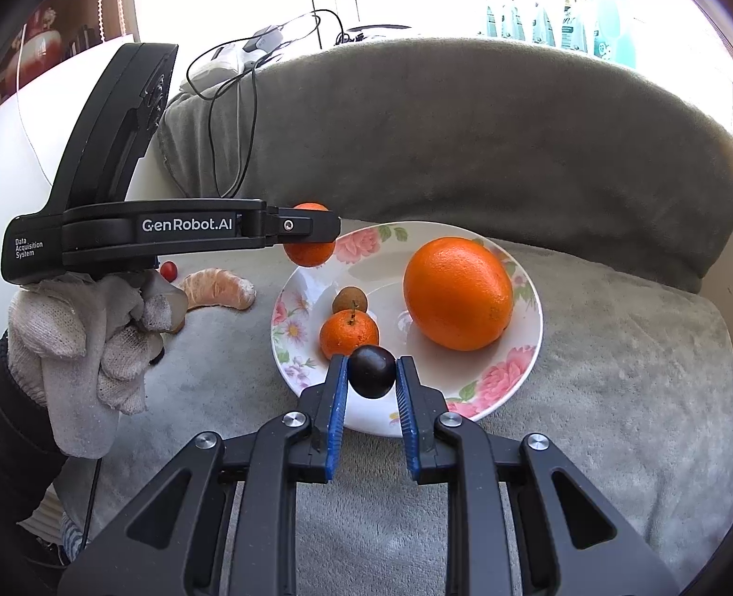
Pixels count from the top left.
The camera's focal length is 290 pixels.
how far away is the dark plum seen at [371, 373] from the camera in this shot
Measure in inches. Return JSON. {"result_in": 4.5}
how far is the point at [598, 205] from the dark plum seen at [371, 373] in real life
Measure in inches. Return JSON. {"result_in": 10.4}
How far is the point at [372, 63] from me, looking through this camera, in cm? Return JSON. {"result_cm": 20.1}
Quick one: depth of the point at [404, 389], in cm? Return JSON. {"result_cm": 9.5}
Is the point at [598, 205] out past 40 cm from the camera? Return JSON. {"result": false}
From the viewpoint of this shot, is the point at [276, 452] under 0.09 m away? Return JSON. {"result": true}
